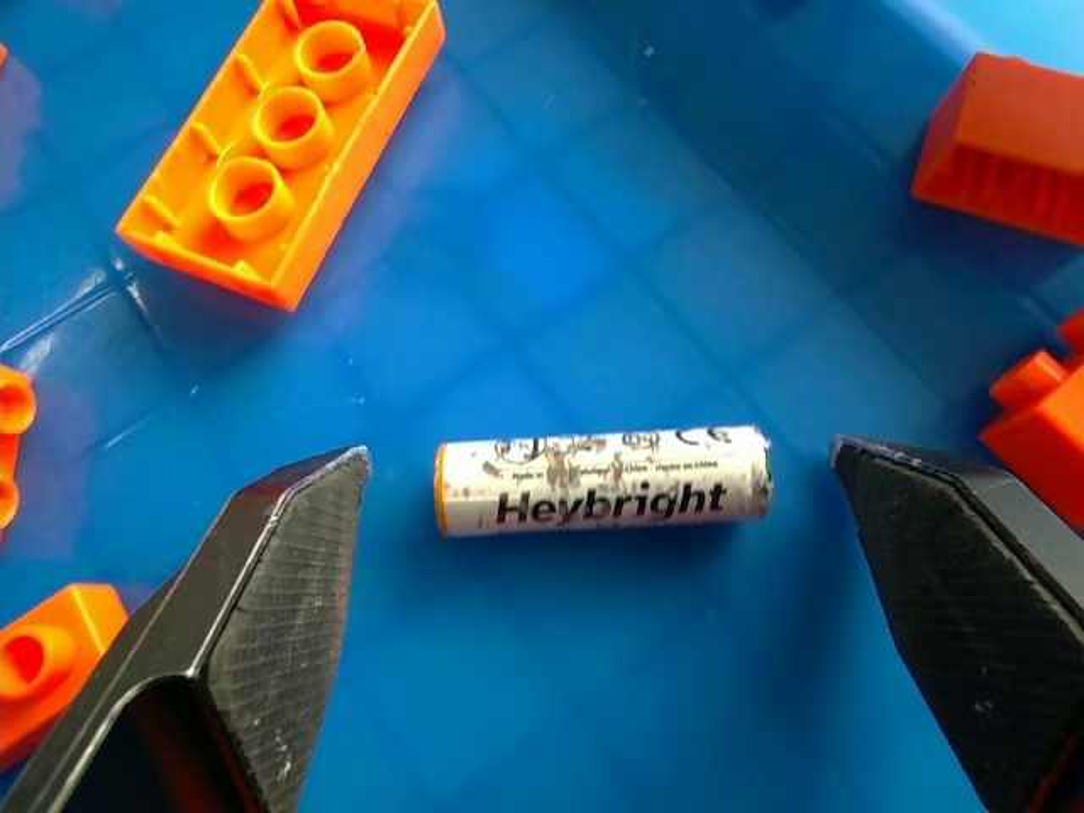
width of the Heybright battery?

1.3 cm

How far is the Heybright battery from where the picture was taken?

9.0 cm

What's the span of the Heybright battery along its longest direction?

4.6 cm

